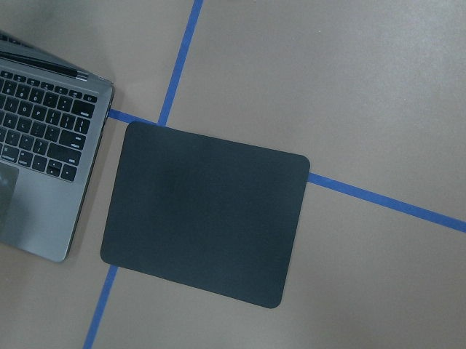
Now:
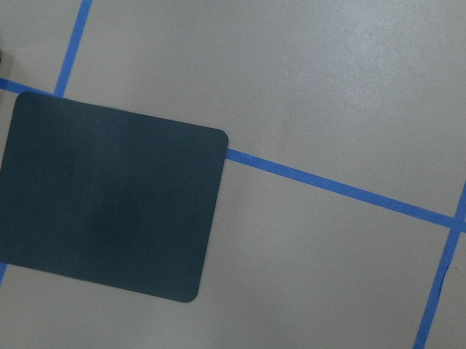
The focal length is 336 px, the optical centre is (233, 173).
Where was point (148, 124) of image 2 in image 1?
[238, 150]
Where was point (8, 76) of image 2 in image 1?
[119, 108]
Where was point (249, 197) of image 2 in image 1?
[328, 216]
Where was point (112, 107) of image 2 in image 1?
[207, 135]
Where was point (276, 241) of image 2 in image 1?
[353, 256]
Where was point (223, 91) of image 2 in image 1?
[306, 120]
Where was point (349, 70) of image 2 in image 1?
[425, 100]
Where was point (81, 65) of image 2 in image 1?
[180, 98]
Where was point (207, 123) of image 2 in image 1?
[291, 149]
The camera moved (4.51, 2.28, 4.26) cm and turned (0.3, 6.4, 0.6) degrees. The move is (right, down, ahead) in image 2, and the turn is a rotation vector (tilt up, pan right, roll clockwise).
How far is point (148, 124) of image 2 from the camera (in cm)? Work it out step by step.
Same point in image 1: (238, 150)
Lens distortion: small
Corrected for the turn = (238, 150) rotated by (-0.3, -6.4, -0.6) degrees = (200, 152)
Shift in x = 200 - 148 = 52 px
Pixels from centre = 200 - 233 = -33 px
Depth = (focal length · move right - pixels from centre · move ahead) / shift = (336 · 4.51 - (-33) · 4.26) / 52 = (1515.36 - (-140.58)) / 52 = 1655.94 / 52 = 31.8 cm
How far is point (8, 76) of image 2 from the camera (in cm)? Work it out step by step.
Same point in image 1: (119, 108)
Lens distortion: small
Corrected for the turn = (119, 108) rotated by (-0.3, -6.4, -0.6) degrees = (75, 108)
Shift in x = 75 - 8 = 67 px
Pixels from centre = 75 - 233 = -158 px
Depth = (focal length · move right - pixels from centre · move ahead) / shift = (336 · 4.51 - (-158) · 4.26) / 67 = (1515.36 - (-673.08)) / 67 = 2188.44 / 67 = 32.7 cm
